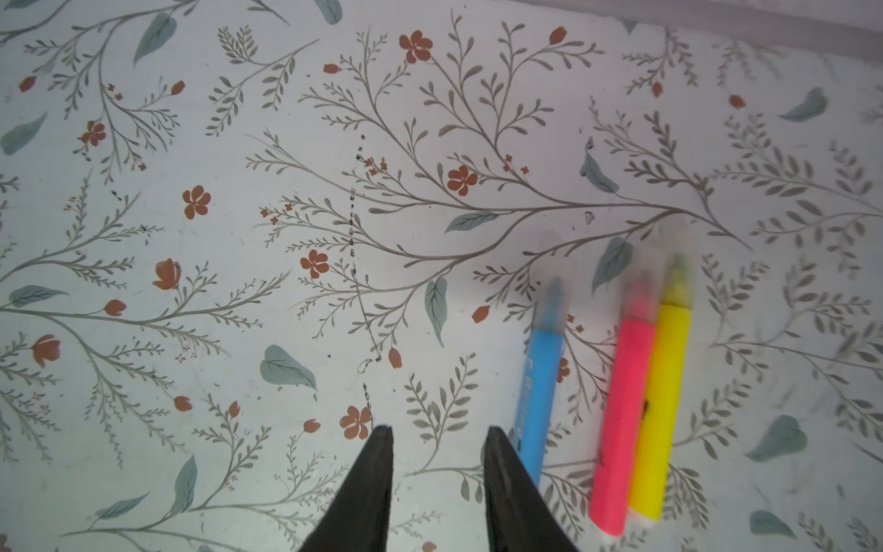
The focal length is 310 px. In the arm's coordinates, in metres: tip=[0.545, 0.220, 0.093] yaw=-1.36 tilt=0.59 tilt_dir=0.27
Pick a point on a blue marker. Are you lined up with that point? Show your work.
Blue marker: pixel (550, 315)
Spot straight below the gripper: (440, 387)
Offset right in the picture ≈ 0.059 m
Offset up in the picture ≈ 0.035 m
Picture right, in the arm's axes = (cos(yaw), sin(yaw)) = (cos(-1.36), sin(-1.36)) = (0.209, -0.978)
Picture up, in the arm's axes = (-sin(yaw), cos(yaw)) = (0.978, 0.209)
Move = offset right × picture right + offset up × picture up = 0.059 × (0.209, -0.978) + 0.035 × (0.978, 0.209) = (0.047, -0.050) m
Target = tip + move = (0.545, 0.220) + (0.047, -0.050) = (0.592, 0.170) m
Length of the move = √(0.047² + (-0.050)²) = 0.069 m
Lined up (within 0.02 m)? 0.069 ≥ 0.02, so no
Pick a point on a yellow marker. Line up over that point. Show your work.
Yellow marker: pixel (673, 324)
Spot straight below the gripper: (440, 387)
Offset right in the picture ≈ 0.113 m
Offset up in the picture ≈ 0.031 m
Picture right, in the arm's axes = (cos(yaw), sin(yaw)) = (cos(-1.36), sin(-1.36)) = (0.209, -0.978)
Picture up, in the arm's axes = (-sin(yaw), cos(yaw)) = (0.978, 0.209)
Move = offset right × picture right + offset up × picture up = 0.113 × (0.209, -0.978) + 0.031 × (0.978, 0.209) = (0.054, -0.104) m
Target = tip + move = (0.545, 0.220) + (0.054, -0.104) = (0.599, 0.116) m
Length of the move = √(0.054² + (-0.104)²) = 0.117 m
Lined up to begin with (within 0.02 m)? 0.117 ≥ 0.02, so no
